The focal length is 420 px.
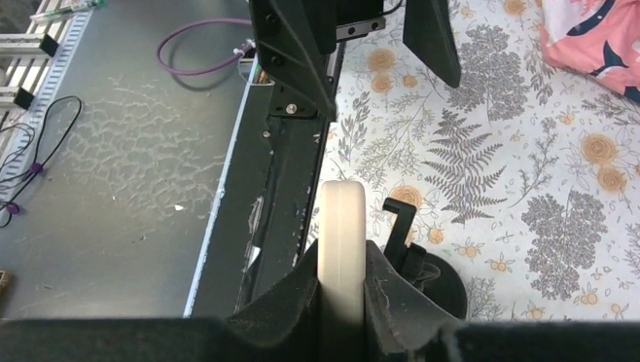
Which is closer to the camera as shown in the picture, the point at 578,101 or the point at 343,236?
the point at 343,236

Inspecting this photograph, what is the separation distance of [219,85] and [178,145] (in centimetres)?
11.0

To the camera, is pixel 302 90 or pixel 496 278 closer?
pixel 302 90

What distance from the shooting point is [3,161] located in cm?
68.8

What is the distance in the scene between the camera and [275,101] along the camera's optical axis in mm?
607

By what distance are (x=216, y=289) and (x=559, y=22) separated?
1.773 ft

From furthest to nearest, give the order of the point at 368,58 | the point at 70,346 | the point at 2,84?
the point at 2,84
the point at 368,58
the point at 70,346

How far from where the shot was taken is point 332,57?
2.018 feet

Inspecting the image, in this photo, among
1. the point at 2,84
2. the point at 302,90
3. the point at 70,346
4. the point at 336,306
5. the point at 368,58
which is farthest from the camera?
the point at 2,84

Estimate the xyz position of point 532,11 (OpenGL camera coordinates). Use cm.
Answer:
(29.6, 23.6, -57.3)

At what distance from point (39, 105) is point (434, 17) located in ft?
2.265

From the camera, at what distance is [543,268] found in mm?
444

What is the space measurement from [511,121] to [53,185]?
0.655m

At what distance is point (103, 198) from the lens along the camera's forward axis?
24.25 inches

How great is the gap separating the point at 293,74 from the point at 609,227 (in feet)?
1.287

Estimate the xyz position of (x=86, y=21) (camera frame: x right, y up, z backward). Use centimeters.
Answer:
(-41.0, 27.9, -77.4)

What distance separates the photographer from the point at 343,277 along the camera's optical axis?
0.102 m

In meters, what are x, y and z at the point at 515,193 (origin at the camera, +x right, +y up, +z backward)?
(0.231, -0.014, -0.483)

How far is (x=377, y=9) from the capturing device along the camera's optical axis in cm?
32.6

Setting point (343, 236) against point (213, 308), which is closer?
point (343, 236)

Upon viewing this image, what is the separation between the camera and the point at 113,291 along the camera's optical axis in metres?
0.554

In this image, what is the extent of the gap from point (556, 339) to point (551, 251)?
0.485 meters

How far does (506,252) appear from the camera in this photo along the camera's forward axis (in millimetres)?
459
